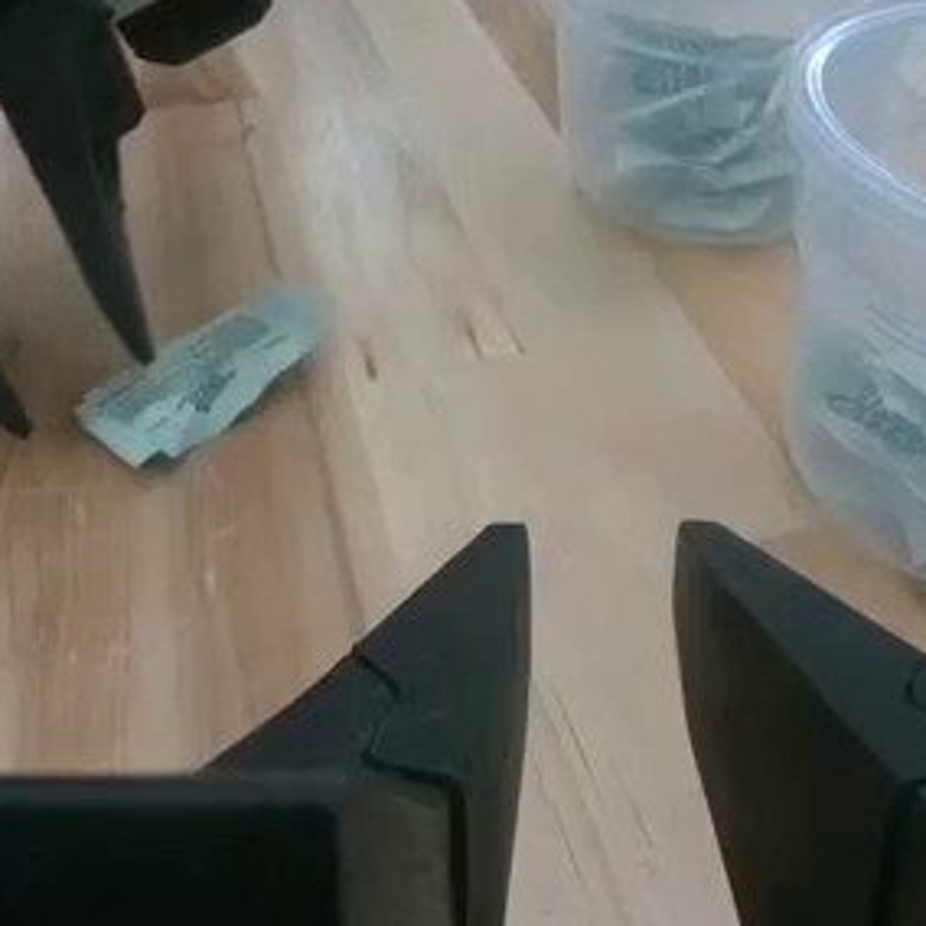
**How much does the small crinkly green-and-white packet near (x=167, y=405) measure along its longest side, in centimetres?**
6.2

